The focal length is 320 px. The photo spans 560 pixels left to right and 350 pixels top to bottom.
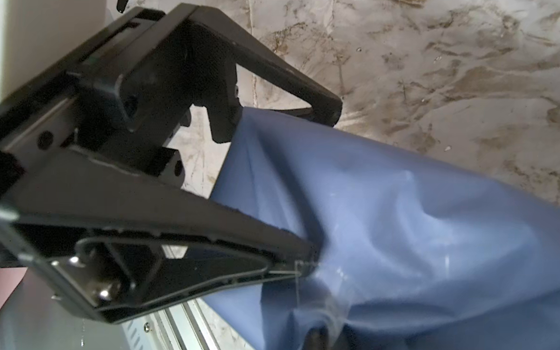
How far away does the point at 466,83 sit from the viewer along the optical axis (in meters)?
0.191

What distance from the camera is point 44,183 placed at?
0.297ft

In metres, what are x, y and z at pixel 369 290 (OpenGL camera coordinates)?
(0.026, -0.031, -0.090)

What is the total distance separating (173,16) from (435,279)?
146mm

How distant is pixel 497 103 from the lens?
0.584 ft

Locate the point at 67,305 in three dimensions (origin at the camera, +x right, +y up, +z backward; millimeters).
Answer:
(-68, -40, -118)

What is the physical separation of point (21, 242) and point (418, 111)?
20.8cm

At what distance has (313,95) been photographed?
0.153m

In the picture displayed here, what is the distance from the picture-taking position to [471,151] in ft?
0.611

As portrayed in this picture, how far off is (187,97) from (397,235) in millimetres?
129

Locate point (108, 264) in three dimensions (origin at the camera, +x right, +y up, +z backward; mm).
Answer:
(-54, -27, -115)

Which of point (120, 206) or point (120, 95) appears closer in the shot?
point (120, 206)

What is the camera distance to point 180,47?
0.496 ft

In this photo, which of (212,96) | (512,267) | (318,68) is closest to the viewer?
(512,267)

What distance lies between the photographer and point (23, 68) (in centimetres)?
11.0

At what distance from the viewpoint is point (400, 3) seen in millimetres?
225

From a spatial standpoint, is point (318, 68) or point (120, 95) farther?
point (318, 68)

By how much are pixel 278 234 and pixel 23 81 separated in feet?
0.309

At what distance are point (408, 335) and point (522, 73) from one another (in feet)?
0.562

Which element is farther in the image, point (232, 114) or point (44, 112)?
point (232, 114)

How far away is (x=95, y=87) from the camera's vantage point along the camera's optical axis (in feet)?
0.390

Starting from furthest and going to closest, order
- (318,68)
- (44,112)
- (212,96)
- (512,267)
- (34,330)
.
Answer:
(34,330)
(318,68)
(212,96)
(44,112)
(512,267)

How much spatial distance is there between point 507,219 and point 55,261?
11.9cm
